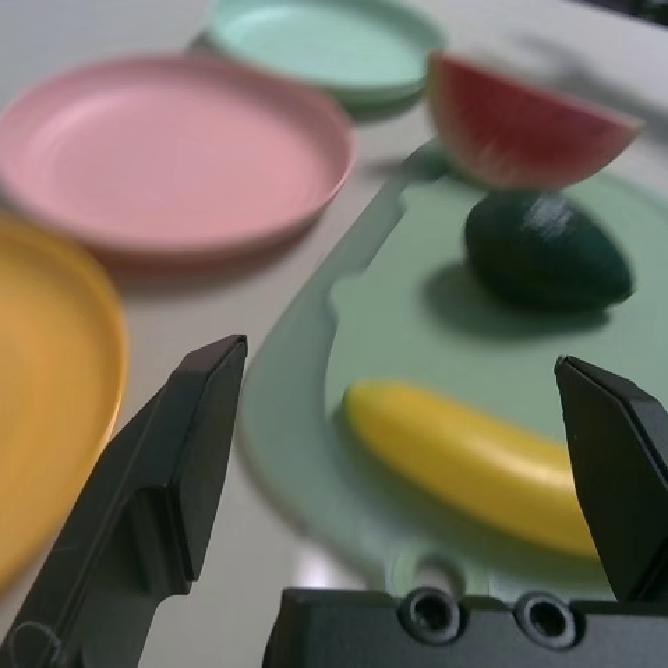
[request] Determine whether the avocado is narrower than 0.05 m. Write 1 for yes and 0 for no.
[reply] 0
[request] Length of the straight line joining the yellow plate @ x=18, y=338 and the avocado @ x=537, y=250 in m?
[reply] about 0.235 m
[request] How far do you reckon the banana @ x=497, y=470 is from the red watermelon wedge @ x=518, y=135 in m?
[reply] about 0.231 m
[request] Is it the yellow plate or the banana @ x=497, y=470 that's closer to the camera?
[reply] the banana
